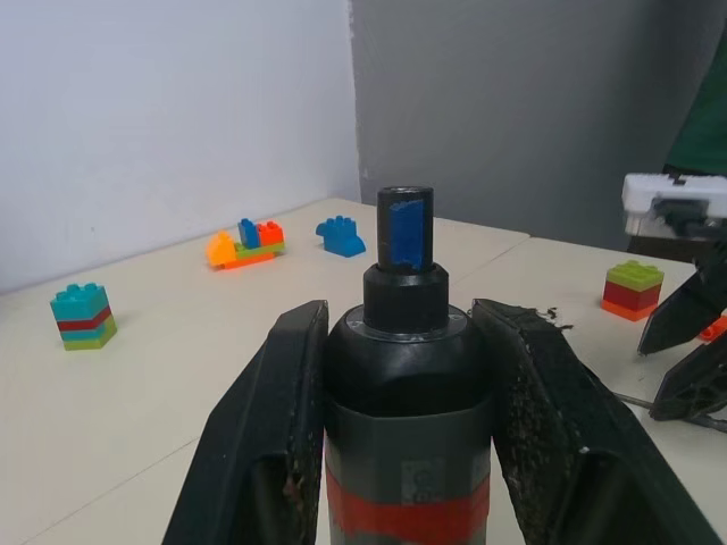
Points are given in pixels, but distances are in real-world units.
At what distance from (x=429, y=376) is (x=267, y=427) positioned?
2.8 centimetres

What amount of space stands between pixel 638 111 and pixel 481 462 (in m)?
0.968

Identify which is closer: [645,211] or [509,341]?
[509,341]

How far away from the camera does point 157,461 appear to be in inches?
10.99

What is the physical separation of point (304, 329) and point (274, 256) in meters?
0.547

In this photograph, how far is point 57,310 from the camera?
1.338ft

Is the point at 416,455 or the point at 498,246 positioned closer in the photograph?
the point at 416,455

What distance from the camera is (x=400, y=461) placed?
0.077 m

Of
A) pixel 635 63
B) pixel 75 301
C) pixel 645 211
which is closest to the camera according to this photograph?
pixel 645 211

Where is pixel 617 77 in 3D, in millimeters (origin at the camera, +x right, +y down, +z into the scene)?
(466, -360, 857)

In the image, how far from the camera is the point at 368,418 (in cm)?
7.7

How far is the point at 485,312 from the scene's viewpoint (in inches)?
3.46

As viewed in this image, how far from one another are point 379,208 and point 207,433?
0.044 metres

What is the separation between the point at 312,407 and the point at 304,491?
0.042 ft

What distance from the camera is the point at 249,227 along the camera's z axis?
60.8 cm

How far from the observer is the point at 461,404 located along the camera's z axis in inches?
3.04

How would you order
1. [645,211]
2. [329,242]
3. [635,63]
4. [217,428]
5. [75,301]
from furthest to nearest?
[635,63] > [329,242] > [75,301] > [645,211] > [217,428]

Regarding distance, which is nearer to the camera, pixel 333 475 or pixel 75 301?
pixel 333 475

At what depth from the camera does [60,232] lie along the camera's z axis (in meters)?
0.603

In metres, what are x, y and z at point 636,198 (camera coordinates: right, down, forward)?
(0.119, -0.032, 0.203)

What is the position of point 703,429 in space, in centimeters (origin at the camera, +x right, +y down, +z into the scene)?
(19.0, 9.1, 25.9)

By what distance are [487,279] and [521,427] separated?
1.484ft

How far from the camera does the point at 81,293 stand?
1.372ft
